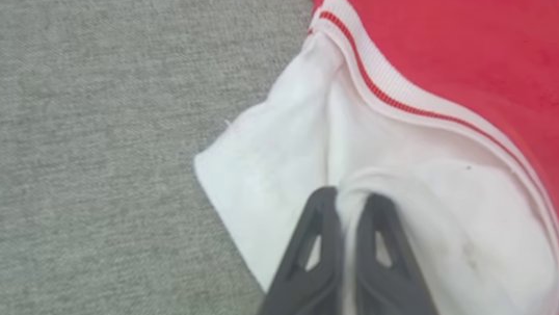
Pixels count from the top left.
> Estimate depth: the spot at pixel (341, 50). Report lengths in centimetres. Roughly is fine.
Approximately 16 cm.
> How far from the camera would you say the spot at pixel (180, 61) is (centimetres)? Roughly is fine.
Approximately 16 cm.
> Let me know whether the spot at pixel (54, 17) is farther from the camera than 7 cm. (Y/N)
Y.
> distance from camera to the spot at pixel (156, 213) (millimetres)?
Approximately 144 mm.
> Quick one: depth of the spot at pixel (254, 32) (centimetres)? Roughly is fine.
Approximately 17 cm.
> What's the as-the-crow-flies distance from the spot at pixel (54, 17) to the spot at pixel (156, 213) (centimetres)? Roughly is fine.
Approximately 7 cm.
